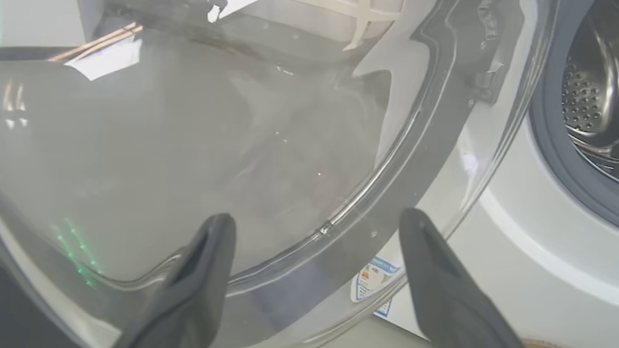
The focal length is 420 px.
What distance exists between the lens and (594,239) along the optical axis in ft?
1.364

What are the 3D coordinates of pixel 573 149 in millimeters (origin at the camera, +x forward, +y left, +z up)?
(375, -245, 23)

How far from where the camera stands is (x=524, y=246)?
0.446m

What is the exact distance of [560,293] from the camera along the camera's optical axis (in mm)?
456

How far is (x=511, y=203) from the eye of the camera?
43.4 cm

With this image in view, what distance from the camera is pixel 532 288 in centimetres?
47.0

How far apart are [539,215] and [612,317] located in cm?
14.1

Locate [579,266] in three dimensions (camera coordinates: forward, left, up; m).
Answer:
(0.433, -0.285, -0.098)

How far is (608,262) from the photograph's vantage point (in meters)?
0.421

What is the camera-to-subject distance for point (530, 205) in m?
0.427

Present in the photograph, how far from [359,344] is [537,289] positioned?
25.4cm

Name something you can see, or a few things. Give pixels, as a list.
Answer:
- door glass [168, 107]

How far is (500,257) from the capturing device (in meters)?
0.469
